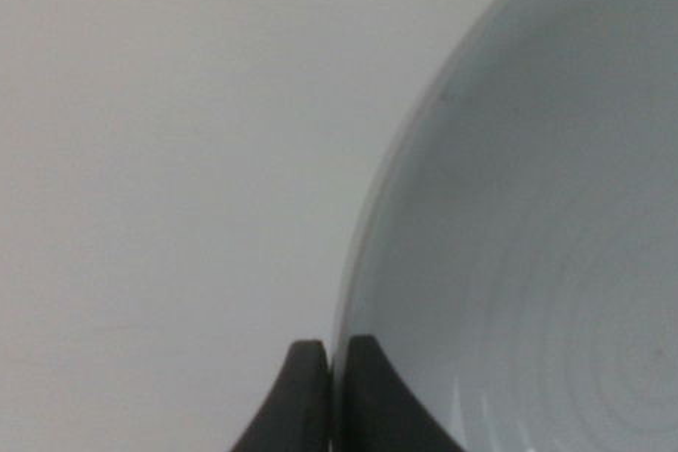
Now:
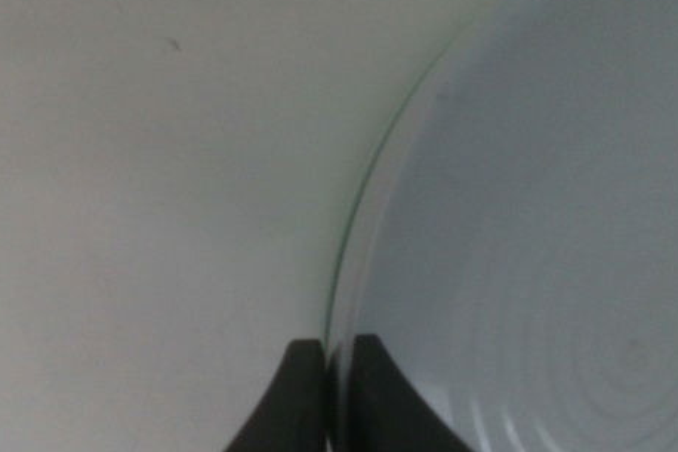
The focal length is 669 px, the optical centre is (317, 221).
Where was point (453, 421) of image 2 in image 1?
on the gripper
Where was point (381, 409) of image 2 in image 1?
on the gripper
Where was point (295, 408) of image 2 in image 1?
on the gripper
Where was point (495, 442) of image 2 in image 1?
on the gripper
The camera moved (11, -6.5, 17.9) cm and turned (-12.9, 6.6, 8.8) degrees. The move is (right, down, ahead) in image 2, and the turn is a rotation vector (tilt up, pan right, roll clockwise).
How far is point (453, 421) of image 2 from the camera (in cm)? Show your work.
Same point in image 1: it moves with the camera, so can't triangulate
Estimated depth ≈ 8.7 cm
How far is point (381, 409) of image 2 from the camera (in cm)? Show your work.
Same point in image 1: it moves with the camera, so can't triangulate
Estimated depth ≈ 9.5 cm
